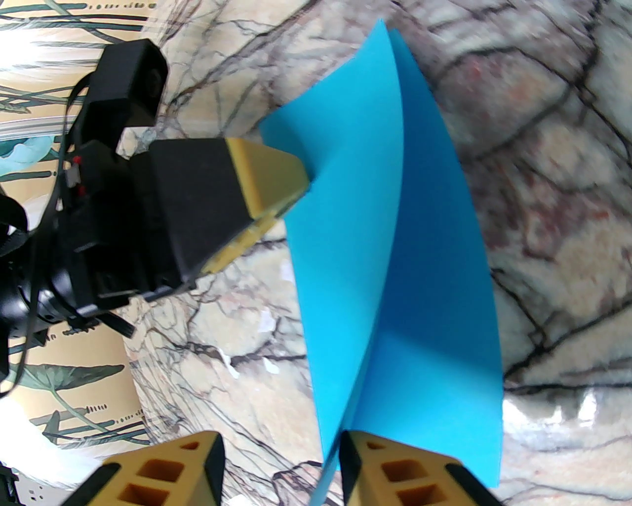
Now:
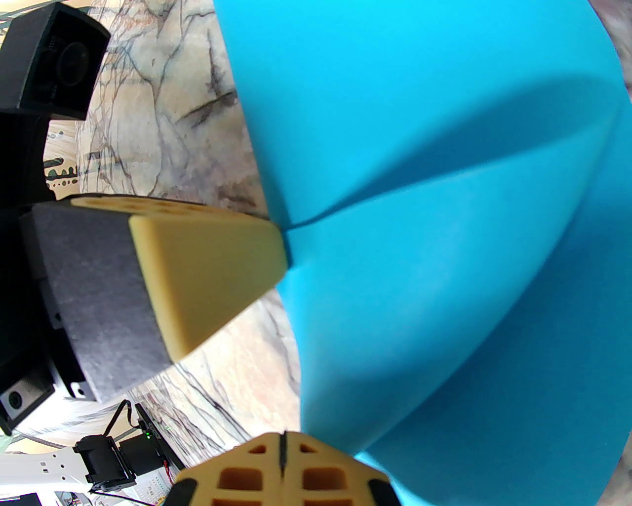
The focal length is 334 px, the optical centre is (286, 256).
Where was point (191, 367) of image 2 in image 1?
[239, 418]
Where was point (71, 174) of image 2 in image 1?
hidden
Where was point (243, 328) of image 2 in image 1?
[283, 384]
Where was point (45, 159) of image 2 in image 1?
hidden
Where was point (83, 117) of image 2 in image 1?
moved
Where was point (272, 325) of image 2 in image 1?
[303, 380]
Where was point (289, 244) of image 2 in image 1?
moved
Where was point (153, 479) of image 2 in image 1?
out of view
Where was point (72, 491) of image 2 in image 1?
out of view
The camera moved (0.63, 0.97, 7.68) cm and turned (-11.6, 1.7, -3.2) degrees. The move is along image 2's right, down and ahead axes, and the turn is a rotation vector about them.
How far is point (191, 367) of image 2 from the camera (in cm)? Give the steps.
Match in image 1: (239, 418)
Lens distortion: too large to triangulate
Depth by eye ≈ 19.2 cm
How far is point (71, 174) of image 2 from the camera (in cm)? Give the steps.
Match in image 1: hidden, so can't triangulate
Depth by eye ≈ 55.6 cm
